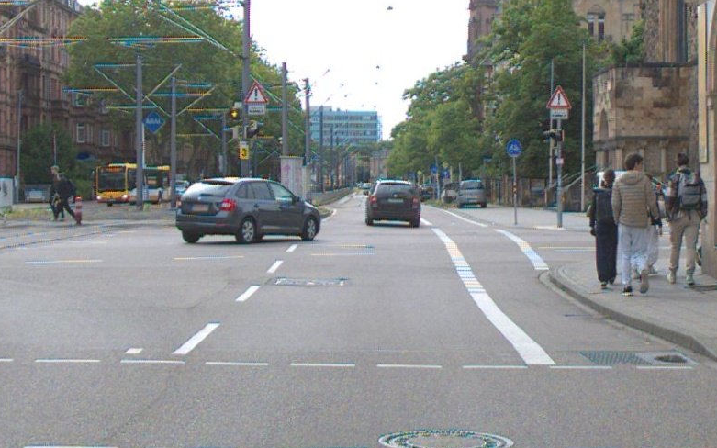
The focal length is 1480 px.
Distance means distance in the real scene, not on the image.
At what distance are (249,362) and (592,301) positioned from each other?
846 cm

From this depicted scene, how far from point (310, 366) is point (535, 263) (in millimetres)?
15802

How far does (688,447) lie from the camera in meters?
8.29

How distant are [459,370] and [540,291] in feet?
32.0

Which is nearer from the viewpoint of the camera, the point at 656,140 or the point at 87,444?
the point at 87,444

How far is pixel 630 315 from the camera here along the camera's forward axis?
56.0ft

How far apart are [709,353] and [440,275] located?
437 inches

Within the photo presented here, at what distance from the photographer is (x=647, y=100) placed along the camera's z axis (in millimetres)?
71625

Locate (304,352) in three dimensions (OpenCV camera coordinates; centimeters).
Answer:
(-47, 107, 1311)

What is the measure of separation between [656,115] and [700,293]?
54081 mm

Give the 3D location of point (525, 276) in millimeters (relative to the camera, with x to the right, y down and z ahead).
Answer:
(2739, 828, 24288)

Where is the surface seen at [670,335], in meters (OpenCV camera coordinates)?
(3.14, 1.07, 14.84)

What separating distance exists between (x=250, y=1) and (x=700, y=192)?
31690mm

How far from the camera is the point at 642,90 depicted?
7164 centimetres

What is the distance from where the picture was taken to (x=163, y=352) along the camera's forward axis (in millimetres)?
12968

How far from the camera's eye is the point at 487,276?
2405 centimetres

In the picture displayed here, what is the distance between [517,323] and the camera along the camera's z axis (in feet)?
53.4

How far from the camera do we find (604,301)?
62.5ft

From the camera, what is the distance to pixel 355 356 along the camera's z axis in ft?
41.8
